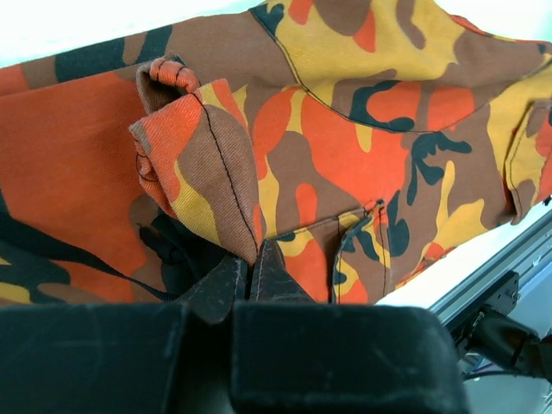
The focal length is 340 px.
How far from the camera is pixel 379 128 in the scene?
247mm

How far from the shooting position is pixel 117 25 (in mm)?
163

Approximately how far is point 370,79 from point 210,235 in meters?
0.160

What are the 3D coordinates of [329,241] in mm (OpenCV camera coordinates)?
(43, 22, 244)

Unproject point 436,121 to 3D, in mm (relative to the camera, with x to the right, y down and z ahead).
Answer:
(139, -74, 280)

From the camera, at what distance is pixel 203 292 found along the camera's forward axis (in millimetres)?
88

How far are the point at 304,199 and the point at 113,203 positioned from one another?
119 mm

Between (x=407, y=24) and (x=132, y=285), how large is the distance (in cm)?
22.6

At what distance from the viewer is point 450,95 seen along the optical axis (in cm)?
27.0

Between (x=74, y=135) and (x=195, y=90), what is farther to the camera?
(x=74, y=135)

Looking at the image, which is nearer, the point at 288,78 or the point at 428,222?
the point at 288,78

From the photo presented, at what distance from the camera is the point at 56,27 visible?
15.1 cm

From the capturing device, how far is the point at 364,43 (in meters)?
0.192

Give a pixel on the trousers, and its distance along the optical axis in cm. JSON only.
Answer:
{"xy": [199, 165], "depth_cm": 11.9}

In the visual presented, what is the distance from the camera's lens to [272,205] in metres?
0.217

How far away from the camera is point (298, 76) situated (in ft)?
0.617

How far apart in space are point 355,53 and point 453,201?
194 mm
